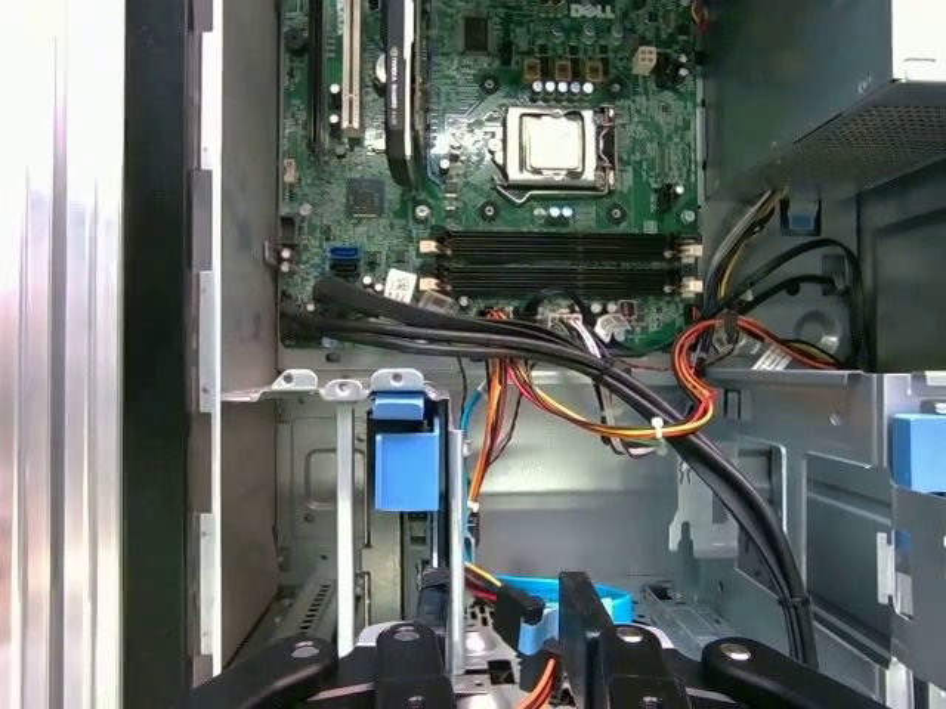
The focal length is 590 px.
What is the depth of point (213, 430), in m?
0.183
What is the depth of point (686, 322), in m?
0.345
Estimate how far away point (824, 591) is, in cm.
23.4
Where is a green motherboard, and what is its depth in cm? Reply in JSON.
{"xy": [518, 170], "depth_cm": 33.7}
